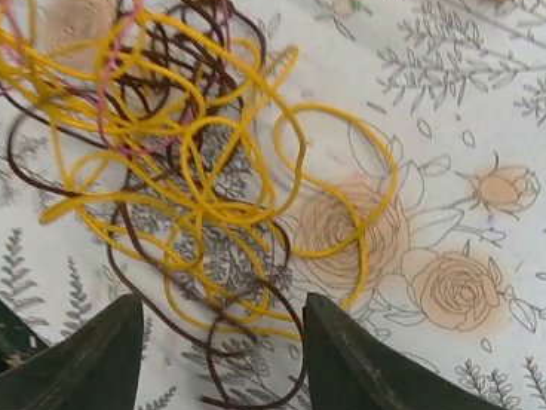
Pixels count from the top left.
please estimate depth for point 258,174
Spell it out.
Nine inches.

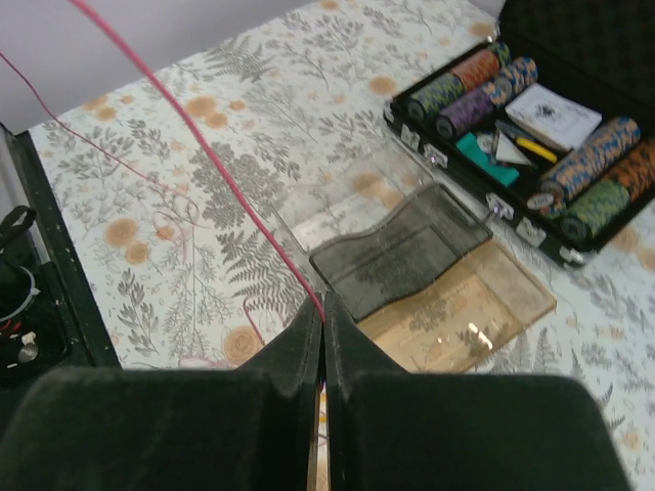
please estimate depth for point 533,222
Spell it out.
Sixteen inches.

